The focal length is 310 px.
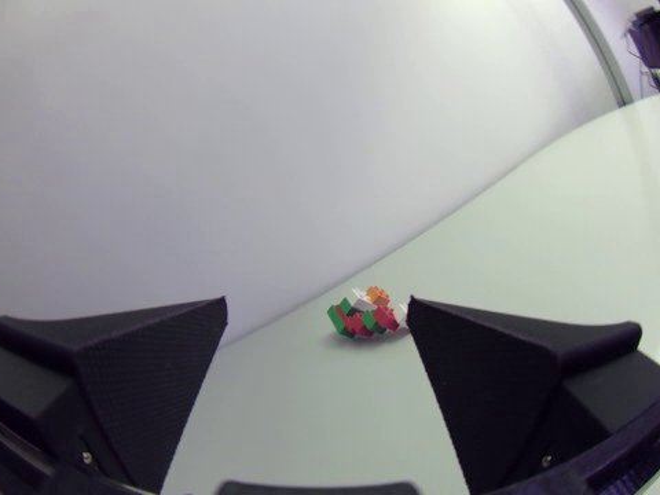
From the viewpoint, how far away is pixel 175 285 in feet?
2.545

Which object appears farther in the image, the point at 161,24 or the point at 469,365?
the point at 161,24

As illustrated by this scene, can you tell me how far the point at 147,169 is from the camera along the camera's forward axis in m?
0.713

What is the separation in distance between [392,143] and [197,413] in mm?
771

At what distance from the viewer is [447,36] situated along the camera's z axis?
72.8cm

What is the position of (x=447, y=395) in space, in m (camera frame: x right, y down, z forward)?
(0.036, 0.046, 0.084)

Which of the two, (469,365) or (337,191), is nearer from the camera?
(469,365)

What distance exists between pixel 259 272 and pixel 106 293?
492 mm

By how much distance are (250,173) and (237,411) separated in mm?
545

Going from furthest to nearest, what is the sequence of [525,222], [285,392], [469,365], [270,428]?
[525,222], [285,392], [270,428], [469,365]

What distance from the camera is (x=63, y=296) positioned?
74.4 centimetres

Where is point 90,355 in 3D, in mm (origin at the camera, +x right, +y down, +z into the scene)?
(-45, 22, 44)

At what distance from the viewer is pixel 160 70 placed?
2.186 feet

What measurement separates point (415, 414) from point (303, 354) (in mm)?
300

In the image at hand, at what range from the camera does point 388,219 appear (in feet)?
2.628

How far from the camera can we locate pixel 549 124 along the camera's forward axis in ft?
2.638

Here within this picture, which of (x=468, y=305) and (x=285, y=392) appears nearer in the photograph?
(x=468, y=305)

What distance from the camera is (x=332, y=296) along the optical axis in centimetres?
74.7

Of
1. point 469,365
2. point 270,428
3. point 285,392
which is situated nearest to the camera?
point 469,365

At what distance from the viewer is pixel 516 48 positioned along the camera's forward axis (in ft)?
2.464

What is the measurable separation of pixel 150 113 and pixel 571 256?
3.156 ft

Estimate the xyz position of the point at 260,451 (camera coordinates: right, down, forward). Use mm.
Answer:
(-86, 268, 338)

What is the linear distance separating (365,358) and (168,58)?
869mm
